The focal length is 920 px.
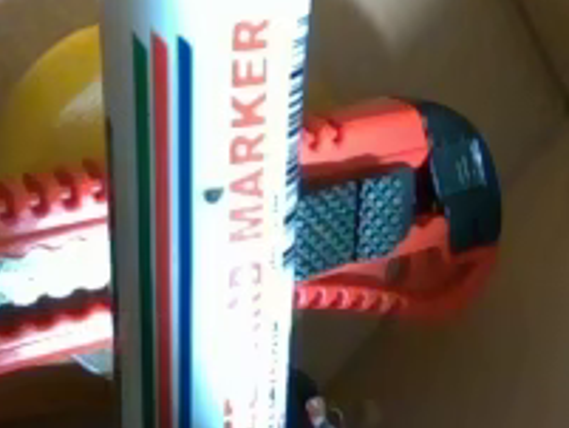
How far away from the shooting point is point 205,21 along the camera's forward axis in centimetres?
6.2

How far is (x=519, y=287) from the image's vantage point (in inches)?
7.02

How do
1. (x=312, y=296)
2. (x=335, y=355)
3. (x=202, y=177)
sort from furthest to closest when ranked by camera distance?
(x=335, y=355) → (x=312, y=296) → (x=202, y=177)

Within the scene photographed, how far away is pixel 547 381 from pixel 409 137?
52 mm

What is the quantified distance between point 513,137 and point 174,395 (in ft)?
0.45

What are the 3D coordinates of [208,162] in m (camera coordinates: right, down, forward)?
(-0.006, -0.004, 0.065)

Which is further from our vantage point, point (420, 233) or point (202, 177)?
point (420, 233)

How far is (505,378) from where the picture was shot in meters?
0.17

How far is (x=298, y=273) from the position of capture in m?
0.13

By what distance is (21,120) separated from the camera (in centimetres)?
13.2

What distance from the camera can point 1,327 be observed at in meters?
0.11

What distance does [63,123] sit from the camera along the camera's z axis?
13.2cm

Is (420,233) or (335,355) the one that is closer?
(420,233)

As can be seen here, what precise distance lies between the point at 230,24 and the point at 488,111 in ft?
0.44

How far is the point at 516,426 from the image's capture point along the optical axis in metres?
0.16

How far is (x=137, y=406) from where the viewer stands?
0.242 feet

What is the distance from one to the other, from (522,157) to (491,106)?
0.051 feet

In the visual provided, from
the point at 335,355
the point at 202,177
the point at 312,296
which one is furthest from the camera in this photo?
the point at 335,355

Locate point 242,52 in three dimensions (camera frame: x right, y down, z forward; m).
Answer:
(-0.003, -0.011, 0.063)

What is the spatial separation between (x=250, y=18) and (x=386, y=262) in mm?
91

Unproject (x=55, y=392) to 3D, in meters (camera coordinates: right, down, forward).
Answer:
(-0.035, 0.027, 0.138)

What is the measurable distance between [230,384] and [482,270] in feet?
0.31
